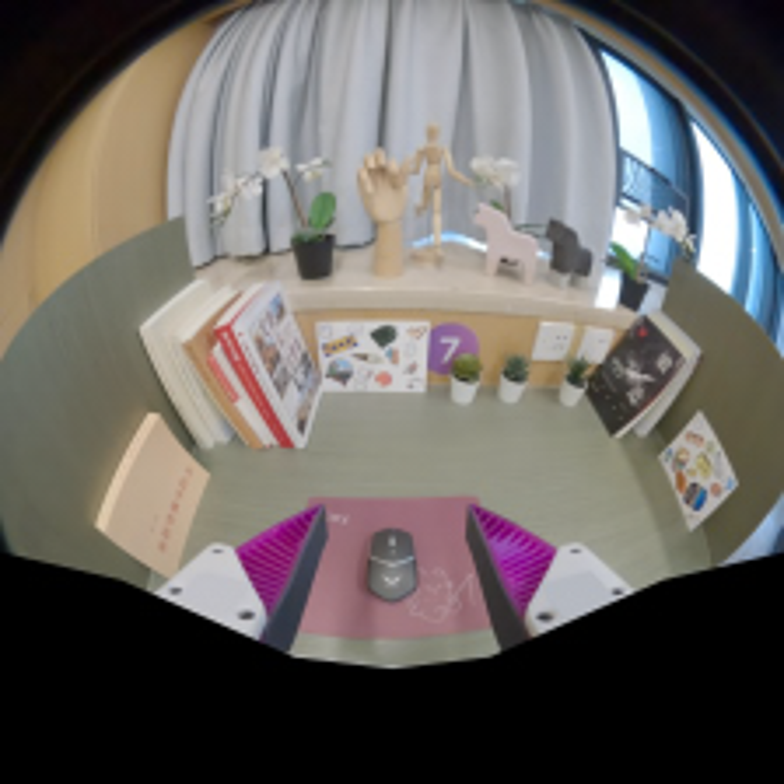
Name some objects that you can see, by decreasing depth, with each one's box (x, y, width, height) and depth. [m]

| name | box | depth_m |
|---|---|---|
| white sticker sheet | [315, 322, 115, 70] | 0.592 |
| small potted plant | [497, 354, 31, 48] | 0.585 |
| small potted plant | [452, 354, 31, 52] | 0.577 |
| small potted plant | [560, 357, 28, 49] | 0.570 |
| white horse figurine | [472, 203, 67, 81] | 0.533 |
| white orchid plant | [469, 154, 70, 77] | 0.493 |
| black book | [588, 315, 98, 123] | 0.492 |
| wooden mannequin figure | [406, 122, 70, 137] | 0.481 |
| wooden hand model | [357, 150, 53, 126] | 0.452 |
| beige book | [178, 294, 88, 154] | 0.371 |
| red book | [214, 284, 80, 164] | 0.361 |
| white orchid plant | [206, 147, 130, 98] | 0.360 |
| black computer mouse | [368, 528, 48, 74] | 0.334 |
| maroon mouse pad | [301, 497, 189, 143] | 0.320 |

